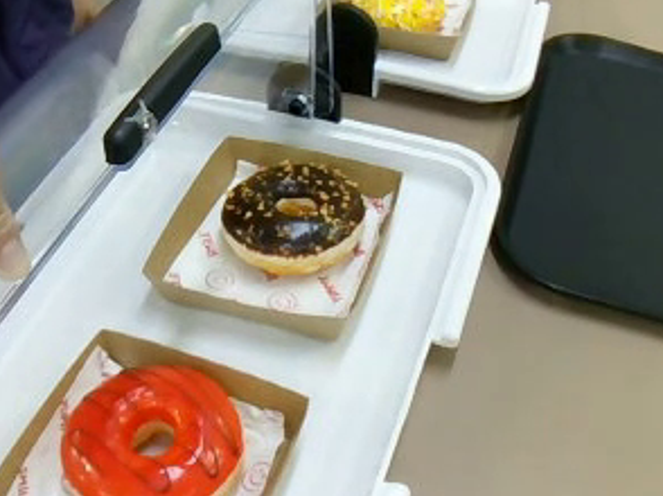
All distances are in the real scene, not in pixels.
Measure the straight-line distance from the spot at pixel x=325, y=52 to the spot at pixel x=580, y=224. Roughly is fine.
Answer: roughly 227mm
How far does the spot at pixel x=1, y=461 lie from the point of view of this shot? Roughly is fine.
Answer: roughly 425mm
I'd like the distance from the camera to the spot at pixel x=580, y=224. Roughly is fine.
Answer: roughly 580mm
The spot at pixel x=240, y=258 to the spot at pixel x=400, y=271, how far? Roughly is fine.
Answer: roughly 105mm
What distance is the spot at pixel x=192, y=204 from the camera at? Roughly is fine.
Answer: roughly 547mm
